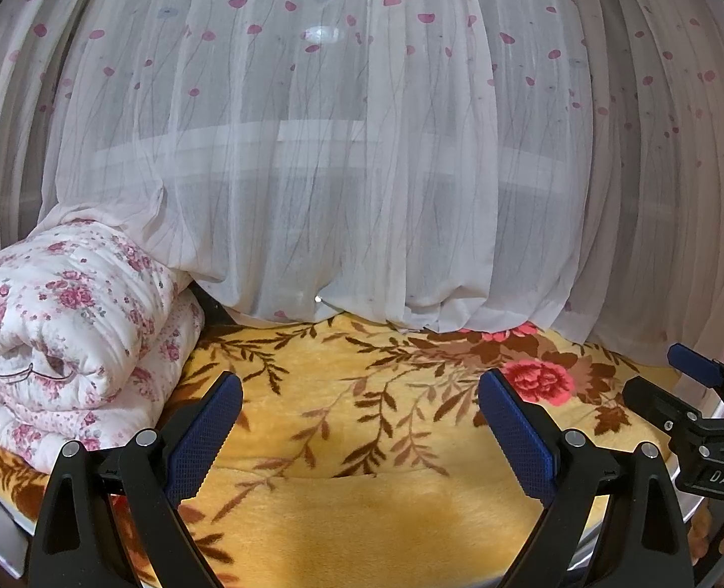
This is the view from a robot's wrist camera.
In terms of distance to the camera, between the surface at (473, 541) and the surface at (459, 443) the larger belongs to the surface at (459, 443).
Of the surface at (389, 99) and the surface at (256, 456), the lower depth value goes to the surface at (256, 456).
In camera coordinates, the surface at (224, 502) has a depth of 29cm.
A string stretched from the surface at (454, 346) to the surface at (389, 99) would measure 60cm.
Along the camera's viewing axis, the surface at (454, 346) is 73cm out.
Seen from the camera, the surface at (436, 420) lies at a depth of 49cm.
Going straight from the surface at (256, 456) to the surface at (473, 541) covers 32cm.
The actual distance between the surface at (459, 443) and the surface at (224, 502) is close to 36cm.
